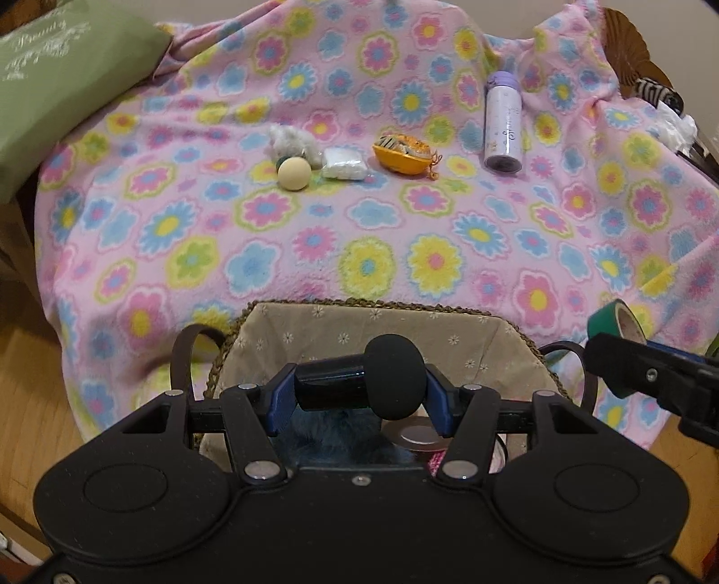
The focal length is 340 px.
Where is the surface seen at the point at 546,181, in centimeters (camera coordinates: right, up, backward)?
(30.3, 18.4, -47.5)

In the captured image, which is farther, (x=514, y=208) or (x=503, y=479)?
(x=514, y=208)

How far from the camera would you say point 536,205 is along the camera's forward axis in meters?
0.426

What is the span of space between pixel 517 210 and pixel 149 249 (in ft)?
1.458

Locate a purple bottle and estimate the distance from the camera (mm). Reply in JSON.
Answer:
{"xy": [503, 122], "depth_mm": 458}

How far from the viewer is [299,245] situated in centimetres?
29.6

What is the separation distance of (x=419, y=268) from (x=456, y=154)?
0.305 meters

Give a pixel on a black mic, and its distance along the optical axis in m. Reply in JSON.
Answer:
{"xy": [360, 382], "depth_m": 0.135}

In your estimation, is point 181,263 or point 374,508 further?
point 181,263

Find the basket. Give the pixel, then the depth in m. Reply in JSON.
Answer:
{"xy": [360, 324], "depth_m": 0.277}

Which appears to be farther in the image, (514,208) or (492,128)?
(492,128)

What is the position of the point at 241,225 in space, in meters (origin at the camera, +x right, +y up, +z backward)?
(-0.120, 0.066, -0.312)

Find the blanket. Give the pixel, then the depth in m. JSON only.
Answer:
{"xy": [279, 252], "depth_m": 0.292}

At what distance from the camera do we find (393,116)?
49.5cm

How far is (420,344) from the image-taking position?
0.287 metres

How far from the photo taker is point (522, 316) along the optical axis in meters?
0.296

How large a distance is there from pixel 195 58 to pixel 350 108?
30.5 centimetres

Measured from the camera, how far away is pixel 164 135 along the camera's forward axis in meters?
0.397

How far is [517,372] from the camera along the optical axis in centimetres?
25.4

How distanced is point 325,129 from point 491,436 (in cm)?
52.1

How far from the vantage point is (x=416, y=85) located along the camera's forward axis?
1.546 ft
